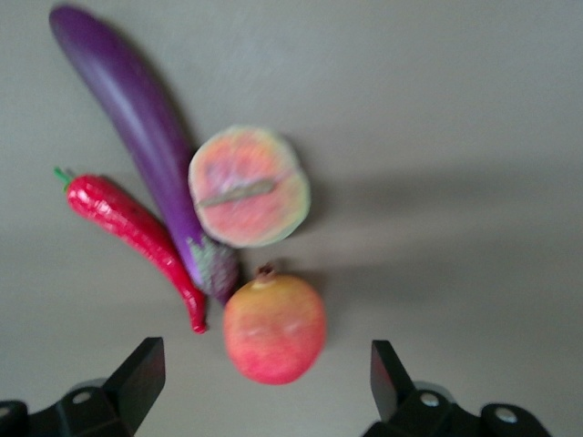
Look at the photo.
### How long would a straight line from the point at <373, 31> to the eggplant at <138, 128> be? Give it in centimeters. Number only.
17.4

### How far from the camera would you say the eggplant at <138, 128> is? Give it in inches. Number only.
9.2

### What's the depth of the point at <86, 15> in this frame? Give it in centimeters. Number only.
23.0

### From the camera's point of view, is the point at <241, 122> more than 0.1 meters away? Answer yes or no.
yes

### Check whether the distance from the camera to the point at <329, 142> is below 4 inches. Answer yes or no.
no

